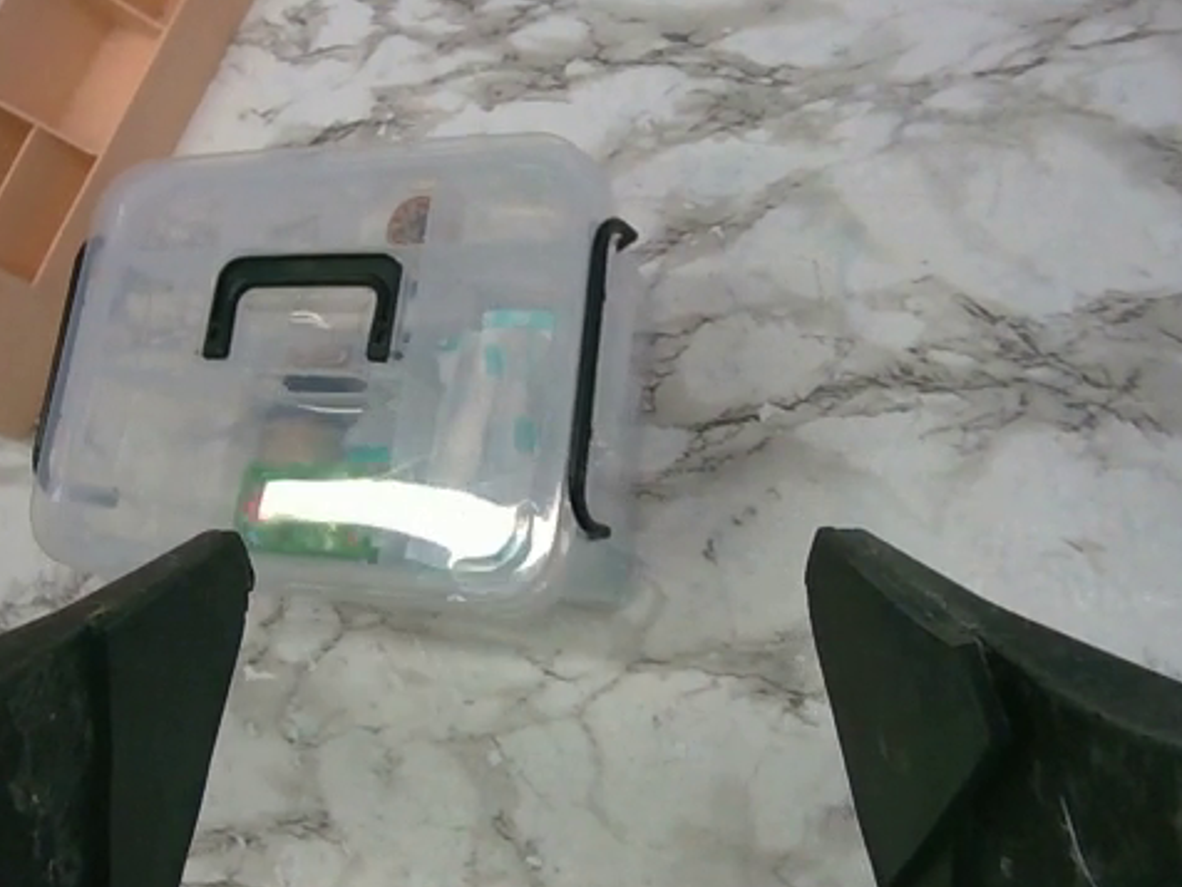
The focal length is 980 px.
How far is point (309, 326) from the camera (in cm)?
35.3
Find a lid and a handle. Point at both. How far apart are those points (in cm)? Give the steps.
Lid: at (321, 354), depth ≈ 34.9 cm
Handle: at (376, 272), depth ≈ 34.8 cm
Offset in the image plane ≈ 3.5 cm
Depth offset = 34.9 - 34.8 = 0.1 cm
Distance = √(offset in the image plane² + depth offset²) = √(3.5² + 0.1²) = 3.5 cm
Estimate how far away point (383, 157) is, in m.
0.362
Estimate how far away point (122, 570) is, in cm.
35.7
